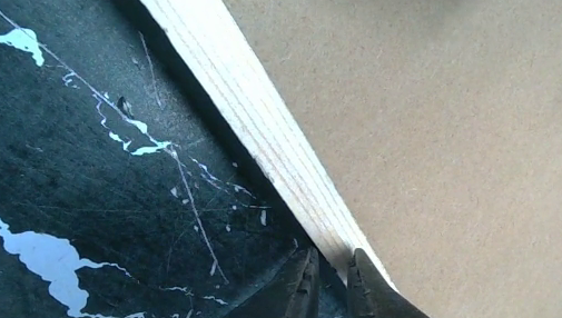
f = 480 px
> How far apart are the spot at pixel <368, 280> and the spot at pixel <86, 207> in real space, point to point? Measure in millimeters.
It's about 71 mm.
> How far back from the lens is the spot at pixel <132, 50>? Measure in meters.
Maybe 0.12 m.
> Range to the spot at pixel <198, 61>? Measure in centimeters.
11 cm from the camera.
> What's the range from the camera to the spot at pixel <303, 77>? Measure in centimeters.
About 13 cm.
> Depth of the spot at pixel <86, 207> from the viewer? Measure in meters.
I'd estimate 0.12 m.
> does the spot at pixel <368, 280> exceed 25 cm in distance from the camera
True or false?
False
